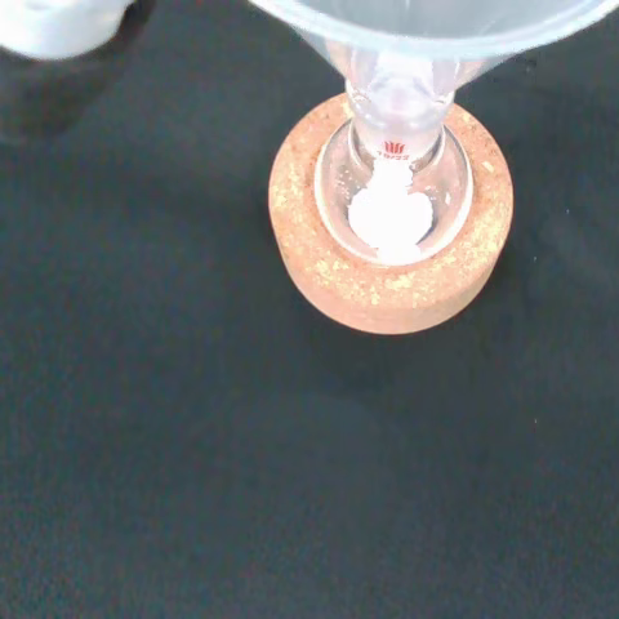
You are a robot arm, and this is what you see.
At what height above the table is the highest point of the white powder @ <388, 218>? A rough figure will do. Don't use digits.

Sixty millimetres.

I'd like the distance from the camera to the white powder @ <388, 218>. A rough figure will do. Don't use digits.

Two hundred forty-four millimetres.

